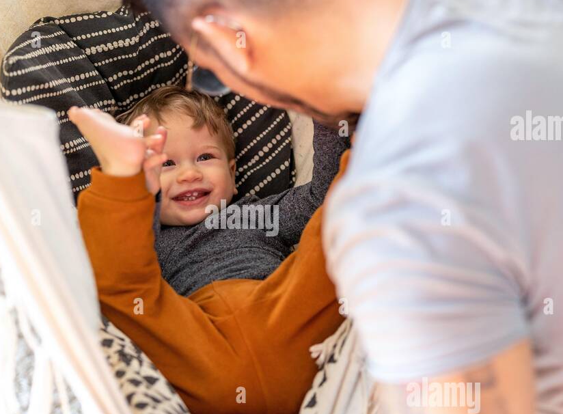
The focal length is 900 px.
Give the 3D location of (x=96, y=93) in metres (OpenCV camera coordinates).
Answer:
(-0.30, -0.19, 1.47)

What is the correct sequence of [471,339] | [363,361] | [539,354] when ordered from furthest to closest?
1. [363,361]
2. [539,354]
3. [471,339]

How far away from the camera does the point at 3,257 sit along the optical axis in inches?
30.6

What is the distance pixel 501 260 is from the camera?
2.15ft

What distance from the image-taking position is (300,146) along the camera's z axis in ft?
5.06

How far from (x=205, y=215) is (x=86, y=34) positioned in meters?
0.36

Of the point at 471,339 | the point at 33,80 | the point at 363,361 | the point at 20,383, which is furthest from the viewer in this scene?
the point at 20,383

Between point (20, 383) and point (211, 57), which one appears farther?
point (20, 383)

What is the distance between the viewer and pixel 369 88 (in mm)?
799

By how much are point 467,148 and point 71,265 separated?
395 millimetres

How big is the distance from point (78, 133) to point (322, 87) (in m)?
0.67

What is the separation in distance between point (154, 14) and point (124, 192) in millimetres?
296

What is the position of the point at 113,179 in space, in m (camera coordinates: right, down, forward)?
(-0.20, -0.03, 1.07)

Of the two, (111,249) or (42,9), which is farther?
(42,9)

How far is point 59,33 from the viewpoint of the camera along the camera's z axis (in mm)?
1455

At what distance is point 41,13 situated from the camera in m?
1.52

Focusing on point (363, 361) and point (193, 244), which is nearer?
point (363, 361)

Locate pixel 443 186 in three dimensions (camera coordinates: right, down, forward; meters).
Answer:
(0.11, -0.01, 0.64)

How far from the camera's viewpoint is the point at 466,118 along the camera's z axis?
0.66 meters

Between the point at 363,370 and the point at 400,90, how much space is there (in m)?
0.43

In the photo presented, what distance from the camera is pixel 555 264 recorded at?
2.24 feet

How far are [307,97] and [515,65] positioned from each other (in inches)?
8.0

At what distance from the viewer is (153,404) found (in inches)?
37.4
